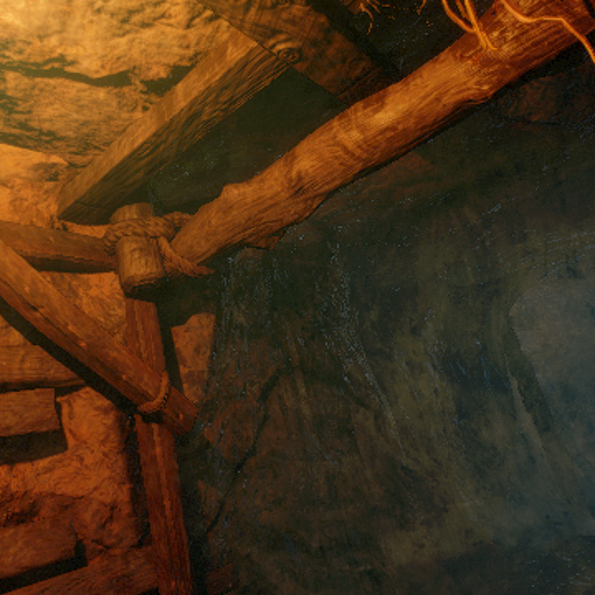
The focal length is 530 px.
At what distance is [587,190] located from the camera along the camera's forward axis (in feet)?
21.8

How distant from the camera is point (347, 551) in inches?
214

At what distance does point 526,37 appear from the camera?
228 centimetres

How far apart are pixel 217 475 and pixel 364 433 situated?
238 cm

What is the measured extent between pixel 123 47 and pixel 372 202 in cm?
314

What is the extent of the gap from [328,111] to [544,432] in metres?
8.66

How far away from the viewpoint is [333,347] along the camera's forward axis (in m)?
6.19

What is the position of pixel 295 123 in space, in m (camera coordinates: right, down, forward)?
(-0.03, -1.25, 3.73)

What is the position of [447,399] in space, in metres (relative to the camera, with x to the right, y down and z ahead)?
(2.38, 1.61, 8.77)

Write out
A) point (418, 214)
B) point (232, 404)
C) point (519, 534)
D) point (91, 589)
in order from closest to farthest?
point (91, 589)
point (232, 404)
point (418, 214)
point (519, 534)

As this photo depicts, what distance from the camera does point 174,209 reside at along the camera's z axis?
175 inches

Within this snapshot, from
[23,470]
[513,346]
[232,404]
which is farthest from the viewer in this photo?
[513,346]

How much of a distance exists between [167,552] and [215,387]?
5.11 feet

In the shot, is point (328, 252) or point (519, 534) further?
point (519, 534)

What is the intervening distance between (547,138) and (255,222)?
9.87 feet

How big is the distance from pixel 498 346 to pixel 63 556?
934cm

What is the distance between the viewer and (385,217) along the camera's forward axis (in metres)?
5.89

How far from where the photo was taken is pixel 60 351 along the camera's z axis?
331cm

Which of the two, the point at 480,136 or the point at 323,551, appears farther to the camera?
the point at 323,551

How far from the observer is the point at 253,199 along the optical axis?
312 centimetres

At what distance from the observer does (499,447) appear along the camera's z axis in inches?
387

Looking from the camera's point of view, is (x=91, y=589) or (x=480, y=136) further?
(x=480, y=136)

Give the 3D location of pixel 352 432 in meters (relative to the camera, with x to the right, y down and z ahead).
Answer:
(0.60, 1.51, 6.11)
